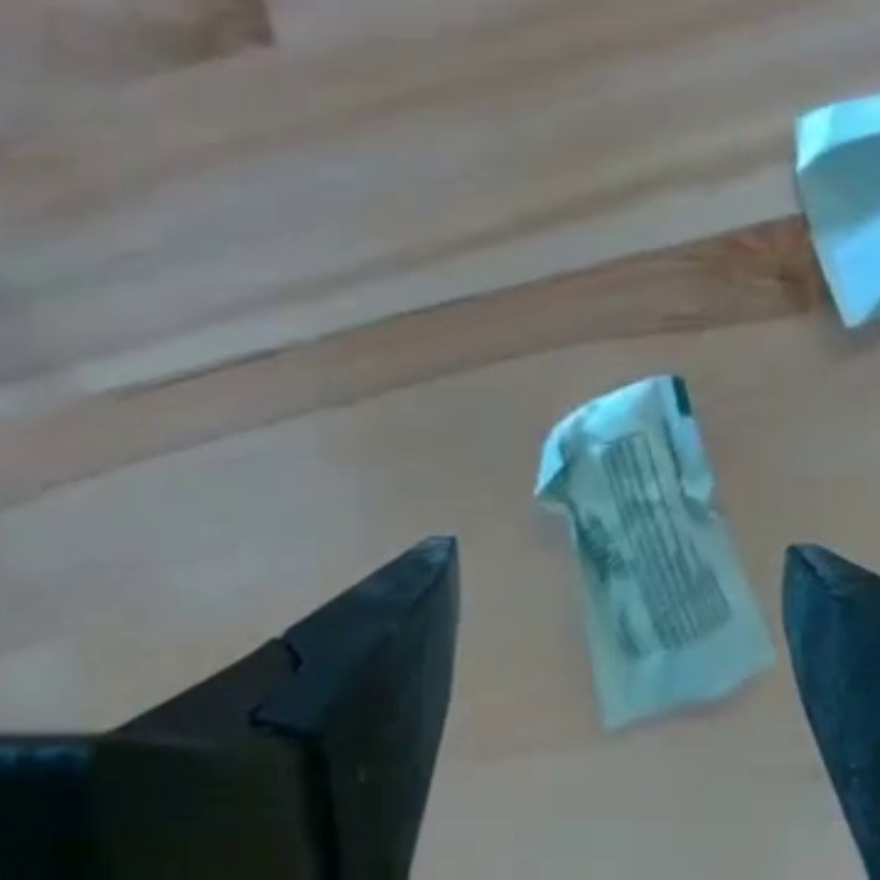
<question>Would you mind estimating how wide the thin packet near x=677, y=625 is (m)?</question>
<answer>~0.027 m</answer>
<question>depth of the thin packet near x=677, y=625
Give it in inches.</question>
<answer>~5.8 in</answer>
